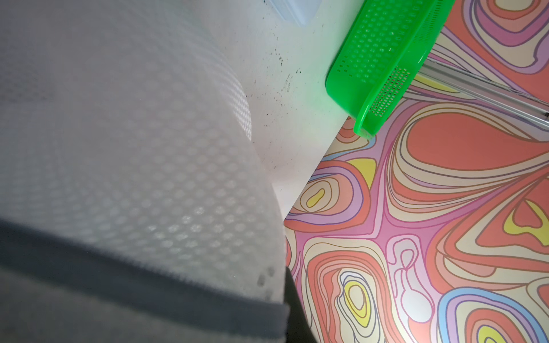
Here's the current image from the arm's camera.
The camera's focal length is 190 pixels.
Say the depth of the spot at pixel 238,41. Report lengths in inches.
around 6.8 inches
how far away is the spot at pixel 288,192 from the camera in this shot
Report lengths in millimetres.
around 577 millimetres
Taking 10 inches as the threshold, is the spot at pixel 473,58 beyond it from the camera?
yep
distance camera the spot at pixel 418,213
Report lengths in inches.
around 23.6 inches
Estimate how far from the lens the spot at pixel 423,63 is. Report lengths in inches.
around 22.4 inches
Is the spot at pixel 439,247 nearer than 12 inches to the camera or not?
nope
